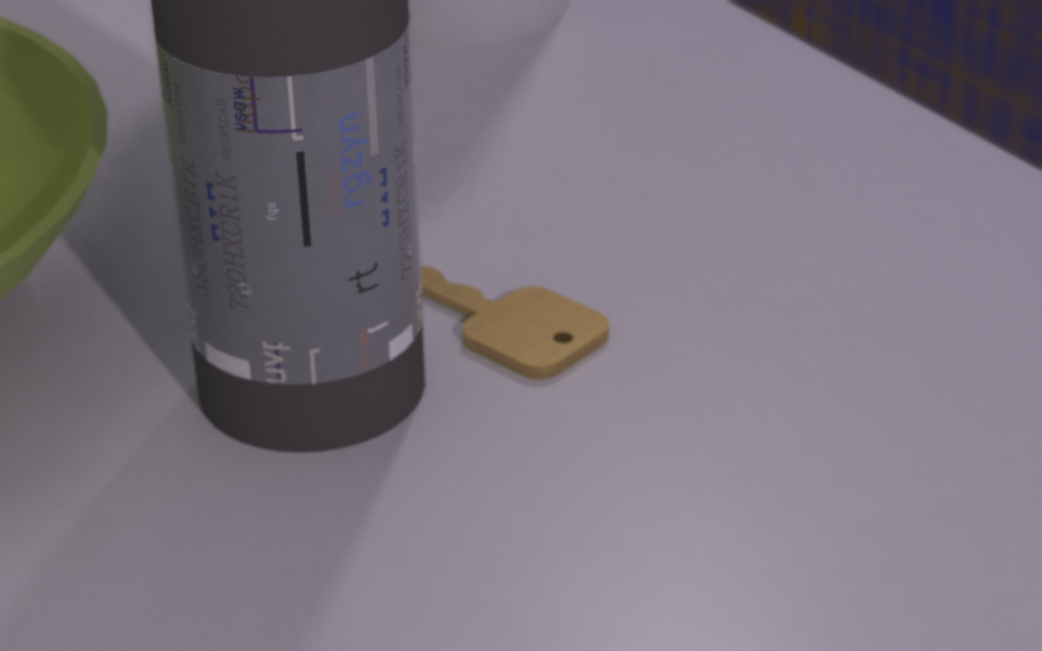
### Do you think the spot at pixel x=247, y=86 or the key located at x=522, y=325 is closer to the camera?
spot at pixel x=247, y=86

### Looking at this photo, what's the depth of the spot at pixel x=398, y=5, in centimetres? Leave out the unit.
32.9

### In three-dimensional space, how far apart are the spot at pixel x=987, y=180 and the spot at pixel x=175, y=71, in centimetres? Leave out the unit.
19.6

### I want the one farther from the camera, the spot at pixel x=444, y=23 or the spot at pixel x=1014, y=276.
spot at pixel x=444, y=23

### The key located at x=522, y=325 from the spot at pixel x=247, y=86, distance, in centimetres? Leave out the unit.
9.0

